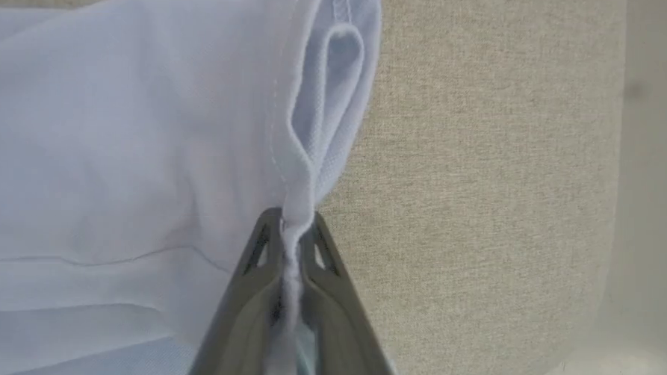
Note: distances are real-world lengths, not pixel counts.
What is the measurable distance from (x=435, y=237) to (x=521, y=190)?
0.060 m

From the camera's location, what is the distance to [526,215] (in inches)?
9.10

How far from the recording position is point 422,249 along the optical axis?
204 millimetres

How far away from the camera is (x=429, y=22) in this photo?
0.189 metres

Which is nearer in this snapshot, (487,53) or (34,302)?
(34,302)

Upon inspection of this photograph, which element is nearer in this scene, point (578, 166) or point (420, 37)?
point (420, 37)

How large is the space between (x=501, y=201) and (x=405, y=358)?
10.2cm

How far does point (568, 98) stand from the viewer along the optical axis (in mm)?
230

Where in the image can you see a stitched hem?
(277,103)

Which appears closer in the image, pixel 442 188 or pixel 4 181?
pixel 4 181

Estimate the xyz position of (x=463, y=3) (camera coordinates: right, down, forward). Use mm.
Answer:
(65, -93, 196)

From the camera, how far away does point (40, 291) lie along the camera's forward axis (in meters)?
0.137

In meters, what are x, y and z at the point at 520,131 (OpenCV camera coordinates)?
(0.101, -0.031, 0.218)

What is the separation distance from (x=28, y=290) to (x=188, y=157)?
0.087 metres

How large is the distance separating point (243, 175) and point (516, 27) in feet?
0.553

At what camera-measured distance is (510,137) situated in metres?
0.215

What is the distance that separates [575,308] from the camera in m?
0.263

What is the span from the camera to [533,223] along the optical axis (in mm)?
234
